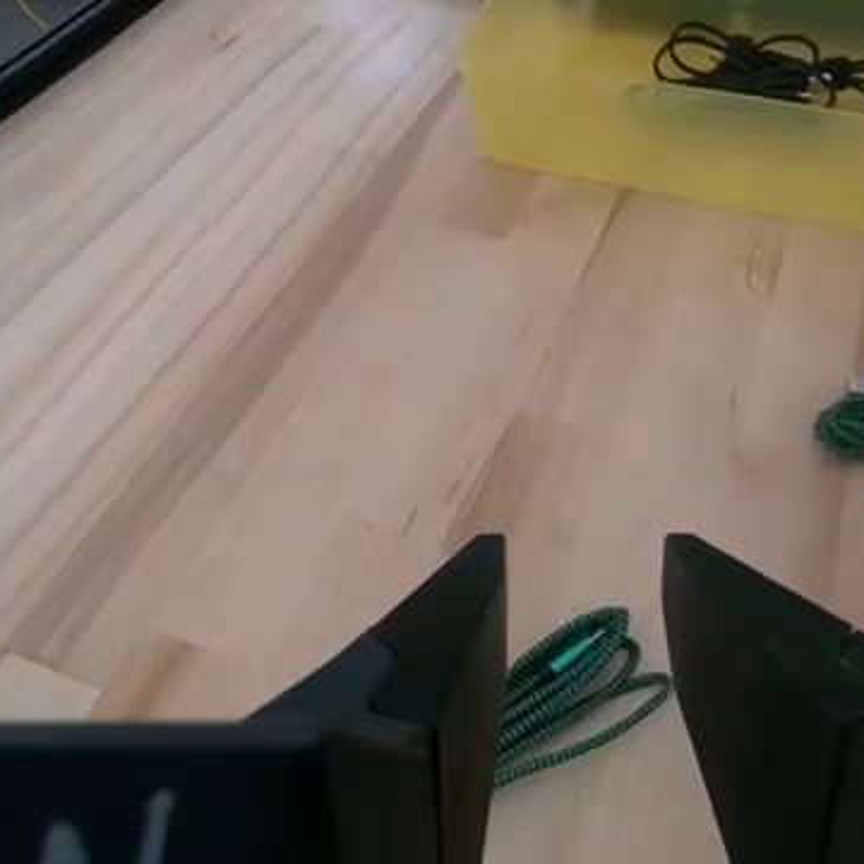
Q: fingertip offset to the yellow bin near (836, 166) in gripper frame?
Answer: Right by 14.6 cm; up by 5.2 cm; forward by 31.1 cm.
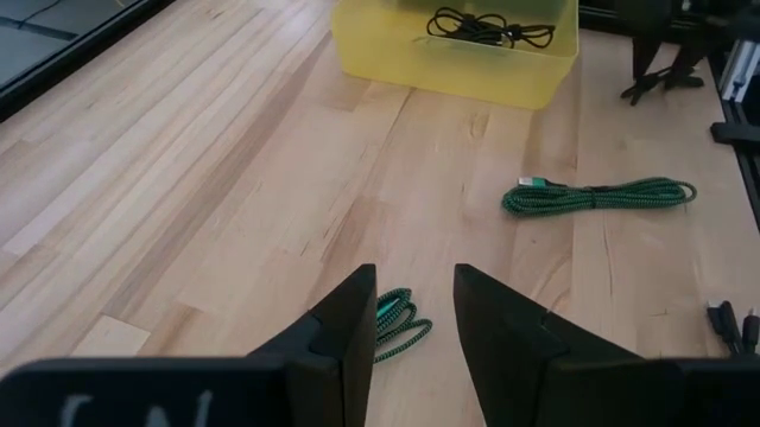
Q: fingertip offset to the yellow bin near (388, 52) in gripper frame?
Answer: Left by 0.5 cm; up by 8.1 cm; forward by 35.3 cm.
